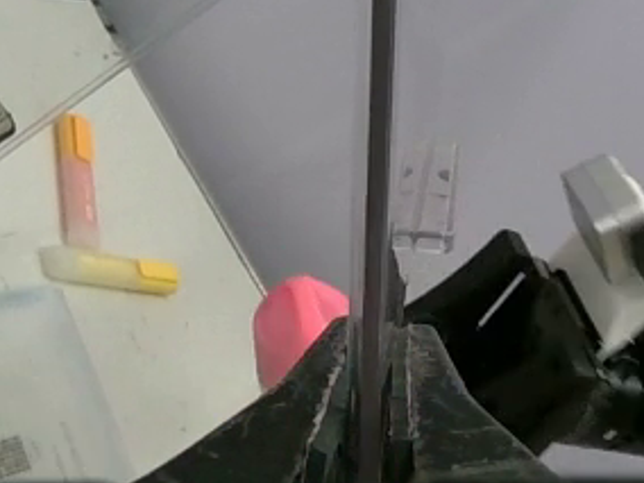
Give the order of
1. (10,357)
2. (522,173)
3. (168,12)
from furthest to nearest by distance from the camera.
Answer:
(168,12) → (522,173) → (10,357)

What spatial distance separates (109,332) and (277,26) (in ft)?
1.162

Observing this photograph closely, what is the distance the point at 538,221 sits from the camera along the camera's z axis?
0.779 m

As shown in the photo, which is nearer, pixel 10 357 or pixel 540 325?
pixel 540 325

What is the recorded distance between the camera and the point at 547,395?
14.22 inches

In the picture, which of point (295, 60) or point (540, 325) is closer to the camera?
point (540, 325)

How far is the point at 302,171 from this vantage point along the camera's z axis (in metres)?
0.850

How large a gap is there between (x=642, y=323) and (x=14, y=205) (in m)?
0.411

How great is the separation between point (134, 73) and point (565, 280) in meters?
0.532

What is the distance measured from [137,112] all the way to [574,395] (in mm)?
531

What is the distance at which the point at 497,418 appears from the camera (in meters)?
0.375

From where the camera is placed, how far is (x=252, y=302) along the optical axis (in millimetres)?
783

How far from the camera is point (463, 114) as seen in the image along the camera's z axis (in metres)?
0.788

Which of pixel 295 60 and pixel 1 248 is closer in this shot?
pixel 1 248

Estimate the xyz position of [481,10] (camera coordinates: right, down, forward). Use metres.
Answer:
(0.141, -0.202, 0.767)

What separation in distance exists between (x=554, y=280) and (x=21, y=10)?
0.509m

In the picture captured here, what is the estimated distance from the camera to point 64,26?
76.2 cm

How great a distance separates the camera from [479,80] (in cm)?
77.8

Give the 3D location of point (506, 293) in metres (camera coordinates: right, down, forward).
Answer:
(0.086, 0.024, 0.408)

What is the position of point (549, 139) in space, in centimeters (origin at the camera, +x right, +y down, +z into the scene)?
(20.1, -9.0, 76.5)

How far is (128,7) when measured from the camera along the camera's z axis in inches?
34.79

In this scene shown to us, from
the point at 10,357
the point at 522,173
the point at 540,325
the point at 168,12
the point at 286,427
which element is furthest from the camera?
the point at 168,12

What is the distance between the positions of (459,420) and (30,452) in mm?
452
